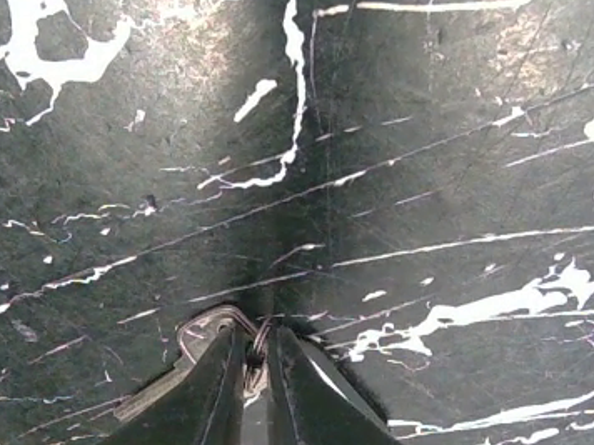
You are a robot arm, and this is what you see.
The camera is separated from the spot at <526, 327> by fifteen centimetres.
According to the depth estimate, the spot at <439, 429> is seventeen centimetres from the camera.
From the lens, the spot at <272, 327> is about fifteen centimetres away.
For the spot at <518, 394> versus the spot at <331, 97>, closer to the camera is the spot at <331, 97>.
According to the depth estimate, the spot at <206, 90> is twelve centimetres from the camera.
